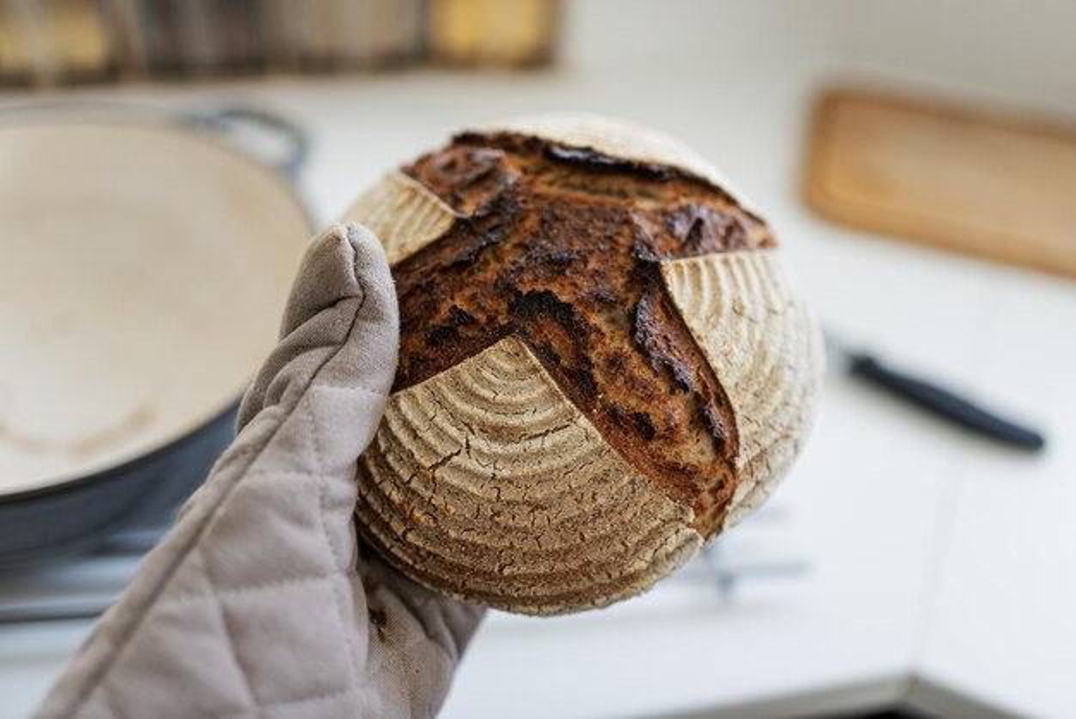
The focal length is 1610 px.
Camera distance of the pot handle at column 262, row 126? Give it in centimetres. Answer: 102.1 centimetres.
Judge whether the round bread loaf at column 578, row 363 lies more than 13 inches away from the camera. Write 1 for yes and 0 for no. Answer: 1
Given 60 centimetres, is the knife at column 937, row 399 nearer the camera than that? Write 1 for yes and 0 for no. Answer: 0
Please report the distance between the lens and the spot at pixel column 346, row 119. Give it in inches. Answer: 42.1 inches.
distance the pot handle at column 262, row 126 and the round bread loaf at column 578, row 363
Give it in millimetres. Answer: 461 millimetres.
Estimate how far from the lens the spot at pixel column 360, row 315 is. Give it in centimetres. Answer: 61.5 centimetres.
